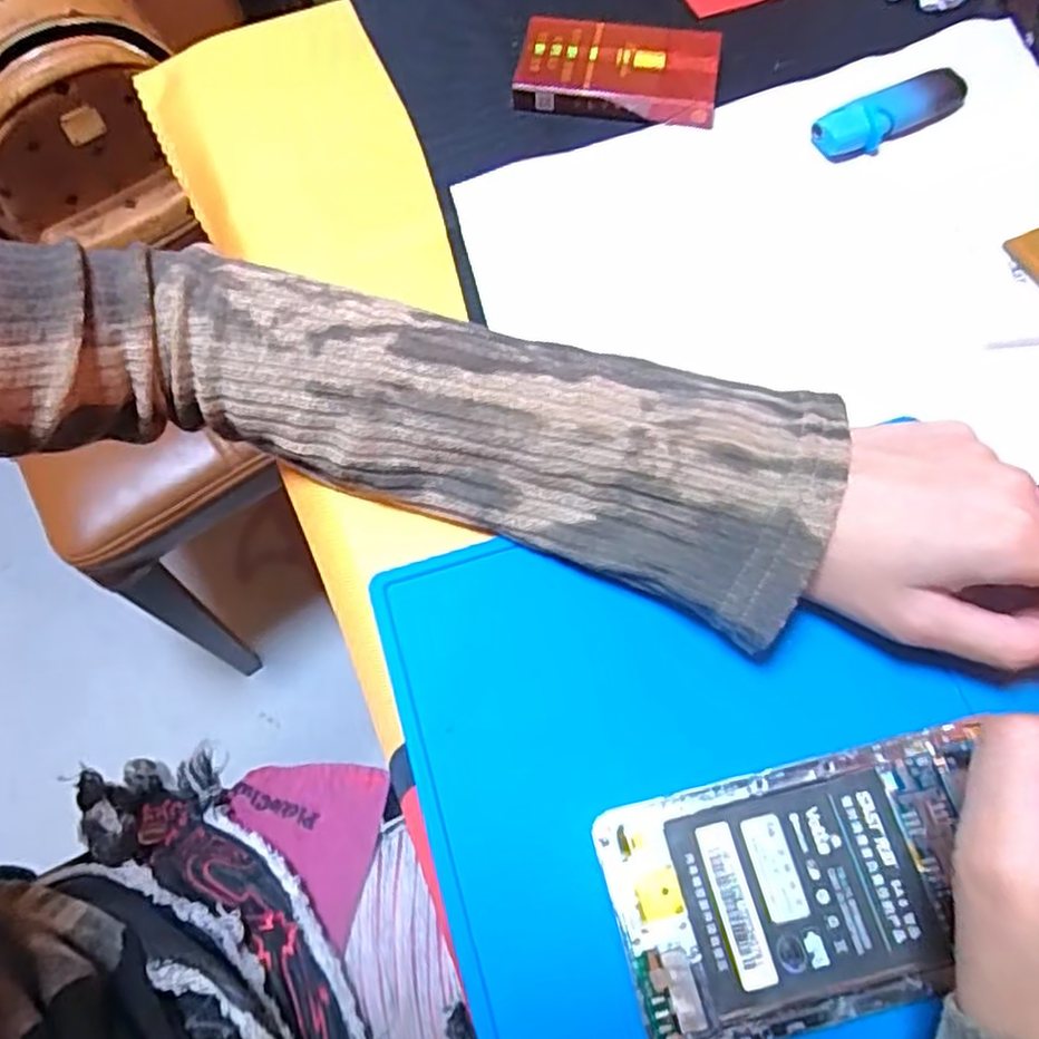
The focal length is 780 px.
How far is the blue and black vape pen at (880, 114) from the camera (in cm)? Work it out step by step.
Edges: (817, 150), (961, 78)
Real size across the view: about 7.9 cm
Size in pixels = sqrt((961 - 817)^2 + (150 - 78)^2) = 161 px
Depth = focal length * real size / size in pixels = 780 * 7.9 / 161 = 38.3 cm
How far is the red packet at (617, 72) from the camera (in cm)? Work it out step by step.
Edges: (516, 63), (717, 80)
Real size across the view: about 10.3 cm
Size in pixels = sqrt((717 - 516)^2 + (80 - 63)^2) = 202 px
Depth = focal length * real size / size in pixels = 780 * 10.3 / 202 = 39.8 cm
